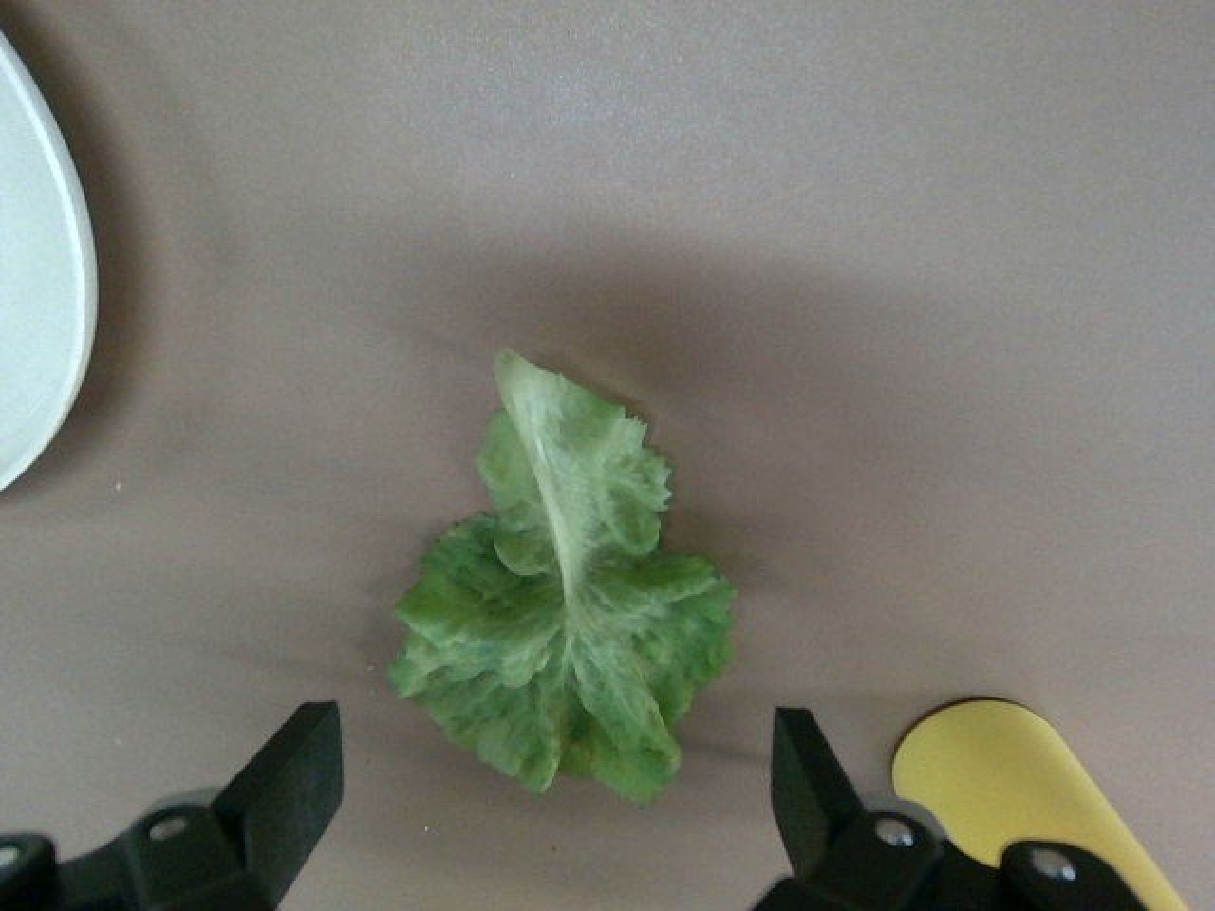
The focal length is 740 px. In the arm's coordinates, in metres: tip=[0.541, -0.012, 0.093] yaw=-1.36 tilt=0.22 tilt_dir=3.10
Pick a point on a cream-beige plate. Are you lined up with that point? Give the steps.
Cream-beige plate: pixel (29, 285)
Going straight down, the gripper lands at: (589, 562)
Error right in the picture ≈ -0.175 m
Error up in the picture ≈ 0.089 m
Picture right, in the arm's axes = (cos(yaw), sin(yaw)) = (cos(-1.36), sin(-1.36)) = (0.209, -0.978)
Picture up, in the arm's axes = (-sin(yaw), cos(yaw)) = (0.978, 0.209)
Move = error right × picture right + error up × picture up = -0.175 × (0.209, -0.978) + 0.089 × (0.978, 0.209) = (0.050, 0.190) m
Goal = tip + move = (0.541, -0.012) + (0.050, 0.190) = (0.591, 0.178) m
Distance to move = √(0.050² + 0.190²) = 0.196 m
Lined up (within 0.02 m)? 0.196 ≥ 0.02, so no
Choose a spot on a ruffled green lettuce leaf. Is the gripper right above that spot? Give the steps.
Ruffled green lettuce leaf: pixel (564, 615)
Going straight down, the gripper lands at: (589, 562)
Error right in the picture ≈ -0.009 m
Error up in the picture ≈ -0.022 m
Picture right, in the arm's axes = (cos(yaw), sin(yaw)) = (cos(-1.36), sin(-1.36)) = (0.209, -0.978)
Picture up, in the arm's axes = (-sin(yaw), cos(yaw)) = (0.978, 0.209)
Move = error right × picture right + error up × picture up = -0.009 × (0.209, -0.978) + (-0.022) × (0.978, 0.209) = (-0.023, 0.004) m
Goal = tip + move = (0.541, -0.012) + (-0.023, 0.004) = (0.518, -0.008) m
Distance to move = √((-0.023)² + 0.004²) = 0.023 m
Lined up (within 0.02 m)? 0.023 ≥ 0.02, so no
